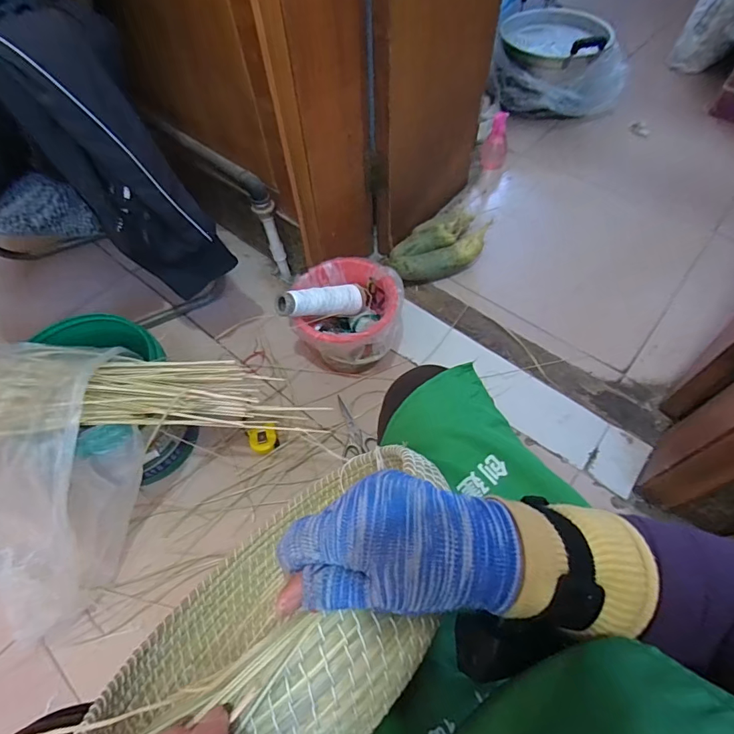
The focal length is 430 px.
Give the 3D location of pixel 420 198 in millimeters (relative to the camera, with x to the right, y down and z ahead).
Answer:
(145, -455, 1166)

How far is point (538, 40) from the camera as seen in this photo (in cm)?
148.1

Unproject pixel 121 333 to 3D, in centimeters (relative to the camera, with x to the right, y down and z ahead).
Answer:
(-44.5, -6.1, 78.6)

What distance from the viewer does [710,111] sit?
5.267 feet

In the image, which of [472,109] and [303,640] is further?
[472,109]

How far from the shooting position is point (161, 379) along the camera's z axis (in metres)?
0.664

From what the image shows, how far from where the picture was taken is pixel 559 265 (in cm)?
120.1

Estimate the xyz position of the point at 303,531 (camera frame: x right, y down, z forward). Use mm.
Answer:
(-34, 87, 230)

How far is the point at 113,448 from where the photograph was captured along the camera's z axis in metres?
0.688

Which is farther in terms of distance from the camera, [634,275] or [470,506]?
[634,275]

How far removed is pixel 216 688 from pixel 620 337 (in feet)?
3.876

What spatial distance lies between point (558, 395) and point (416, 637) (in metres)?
0.804

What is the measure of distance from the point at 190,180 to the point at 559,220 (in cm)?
102.0

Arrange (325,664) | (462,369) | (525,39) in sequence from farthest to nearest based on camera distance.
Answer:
(525,39) → (462,369) → (325,664)

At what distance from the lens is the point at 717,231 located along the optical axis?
111.6 centimetres

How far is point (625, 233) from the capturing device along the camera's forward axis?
3.708 feet

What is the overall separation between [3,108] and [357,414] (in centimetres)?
73.7

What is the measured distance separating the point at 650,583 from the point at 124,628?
0.846m

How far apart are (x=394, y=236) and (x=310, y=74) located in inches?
18.79

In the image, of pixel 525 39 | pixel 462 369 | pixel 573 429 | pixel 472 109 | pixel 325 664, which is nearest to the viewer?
pixel 325 664

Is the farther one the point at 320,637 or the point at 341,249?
the point at 341,249

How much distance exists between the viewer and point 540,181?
1317mm

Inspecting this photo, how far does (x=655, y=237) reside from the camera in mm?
1121
